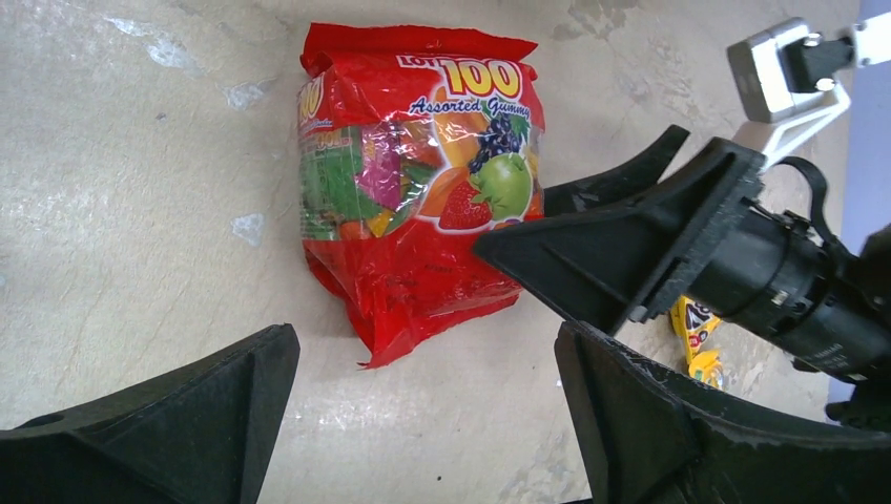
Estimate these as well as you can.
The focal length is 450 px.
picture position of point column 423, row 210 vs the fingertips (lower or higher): Higher.
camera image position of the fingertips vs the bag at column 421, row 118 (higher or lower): Lower.
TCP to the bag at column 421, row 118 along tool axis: 4 inches.
